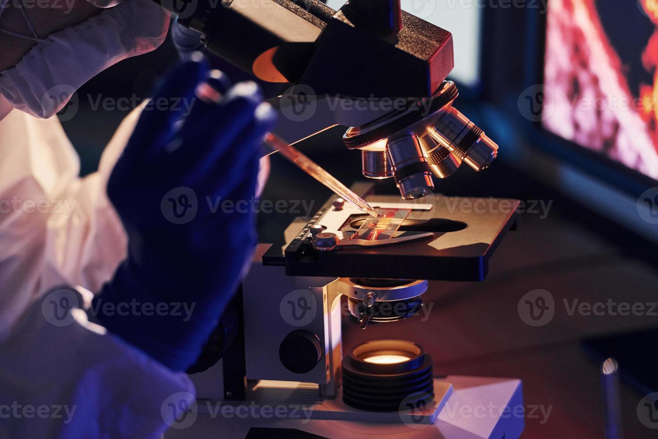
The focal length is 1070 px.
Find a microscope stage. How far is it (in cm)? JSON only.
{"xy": [403, 260], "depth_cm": 56.3}
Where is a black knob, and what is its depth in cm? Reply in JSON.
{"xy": [301, 351], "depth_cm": 59.8}
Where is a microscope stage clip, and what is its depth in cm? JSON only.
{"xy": [340, 243], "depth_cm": 58.0}
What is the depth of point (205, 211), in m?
0.49
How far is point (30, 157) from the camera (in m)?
0.69
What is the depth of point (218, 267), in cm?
50.3
